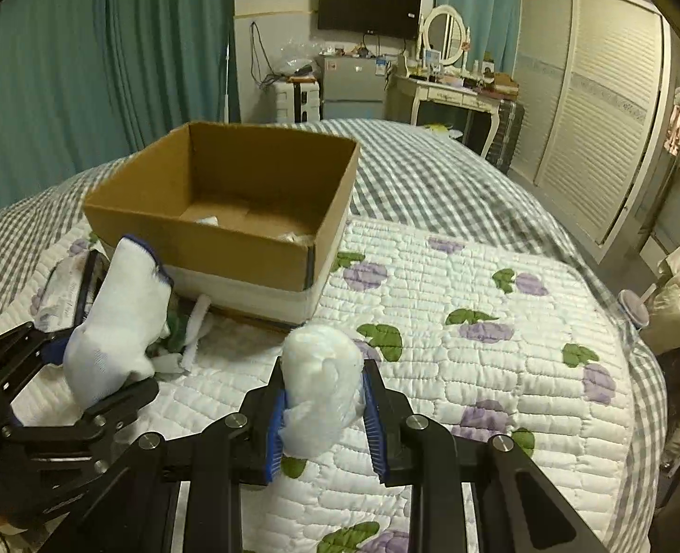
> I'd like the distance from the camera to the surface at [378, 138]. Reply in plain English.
About 0.52 meters from the camera.
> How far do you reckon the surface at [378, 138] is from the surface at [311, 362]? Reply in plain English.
I get 0.53 meters.
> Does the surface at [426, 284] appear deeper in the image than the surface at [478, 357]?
yes
